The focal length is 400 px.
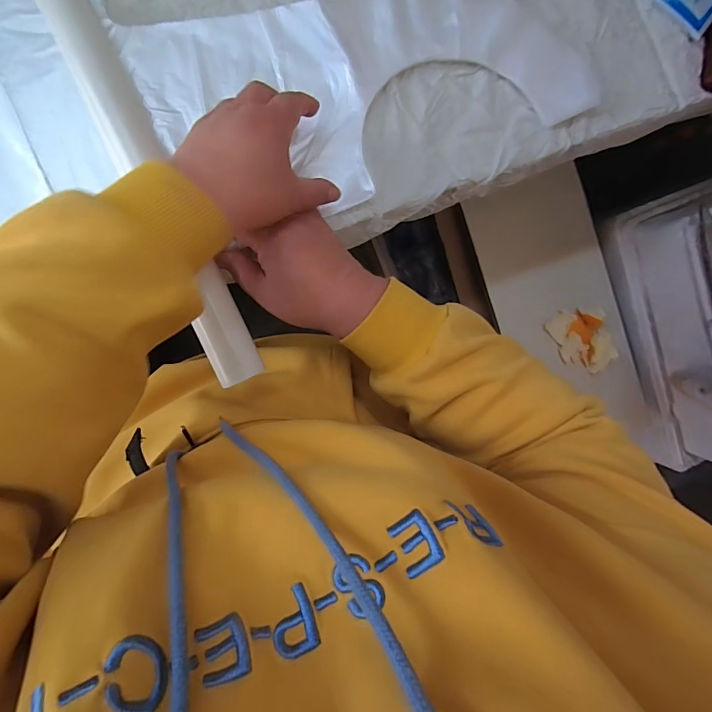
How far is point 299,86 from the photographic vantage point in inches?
13.57

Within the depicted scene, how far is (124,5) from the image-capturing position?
1.010ft

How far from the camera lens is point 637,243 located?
2.278 ft

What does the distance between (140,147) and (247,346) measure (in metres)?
0.18

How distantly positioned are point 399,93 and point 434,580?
0.39m

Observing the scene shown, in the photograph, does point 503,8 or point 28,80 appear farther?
point 503,8

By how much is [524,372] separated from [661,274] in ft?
1.79

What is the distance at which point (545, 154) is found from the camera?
15.91 inches

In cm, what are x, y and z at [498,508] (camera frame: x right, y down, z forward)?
(7.8, 8.4, 23.9)

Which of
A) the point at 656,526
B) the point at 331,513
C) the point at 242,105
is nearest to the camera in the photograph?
the point at 331,513

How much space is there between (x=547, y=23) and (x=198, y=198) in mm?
410

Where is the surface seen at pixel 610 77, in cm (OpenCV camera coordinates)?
(25.6, -28.3, 40.5)

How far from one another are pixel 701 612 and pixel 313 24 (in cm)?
46.1

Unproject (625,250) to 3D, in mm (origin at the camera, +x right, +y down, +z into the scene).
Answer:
(451, -182, 703)

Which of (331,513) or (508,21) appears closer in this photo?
(331,513)

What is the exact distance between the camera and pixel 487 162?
39.1cm

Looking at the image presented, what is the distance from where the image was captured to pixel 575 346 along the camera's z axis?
2.257 feet

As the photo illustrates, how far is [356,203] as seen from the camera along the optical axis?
1.167 feet

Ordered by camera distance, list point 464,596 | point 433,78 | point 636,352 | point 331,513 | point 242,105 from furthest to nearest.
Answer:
point 636,352
point 433,78
point 242,105
point 331,513
point 464,596

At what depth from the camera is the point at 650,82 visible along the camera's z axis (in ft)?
1.38

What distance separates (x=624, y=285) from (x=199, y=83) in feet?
2.37

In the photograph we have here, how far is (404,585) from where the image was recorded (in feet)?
0.58

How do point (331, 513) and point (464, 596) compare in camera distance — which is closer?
point (464, 596)
